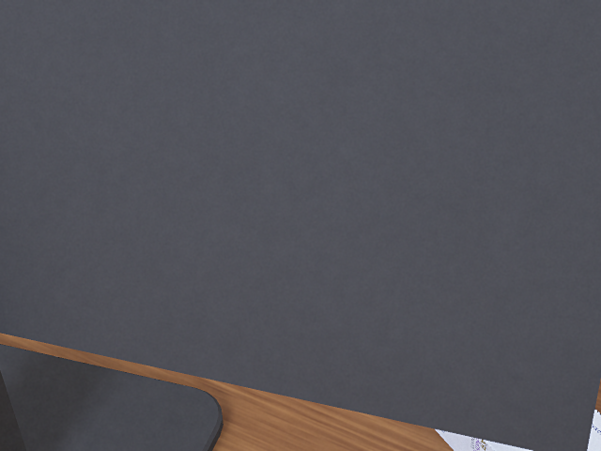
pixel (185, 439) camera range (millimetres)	558
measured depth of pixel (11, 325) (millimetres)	466
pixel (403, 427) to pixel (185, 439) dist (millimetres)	125
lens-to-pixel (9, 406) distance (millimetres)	503
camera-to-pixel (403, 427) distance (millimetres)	570
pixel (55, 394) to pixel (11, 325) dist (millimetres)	136
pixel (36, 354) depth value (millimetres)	619
